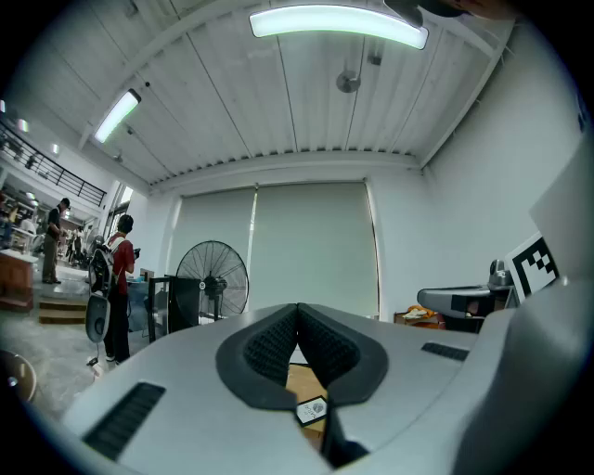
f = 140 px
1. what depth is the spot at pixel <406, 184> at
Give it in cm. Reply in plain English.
The spot at pixel <406, 184> sits 196 centimeters from the camera.
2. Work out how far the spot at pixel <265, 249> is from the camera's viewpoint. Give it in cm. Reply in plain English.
The range from the camera to the spot at pixel <265, 249> is 210 centimeters.
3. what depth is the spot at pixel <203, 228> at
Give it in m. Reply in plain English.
The estimated depth of the spot at pixel <203, 228> from the camera is 2.38 meters.
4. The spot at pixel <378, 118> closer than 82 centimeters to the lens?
no
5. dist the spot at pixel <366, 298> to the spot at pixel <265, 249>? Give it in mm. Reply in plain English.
The segment joining the spot at pixel <366, 298> and the spot at pixel <265, 249> has a length of 1619 millimeters.
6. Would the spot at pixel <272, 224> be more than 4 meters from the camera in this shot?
no
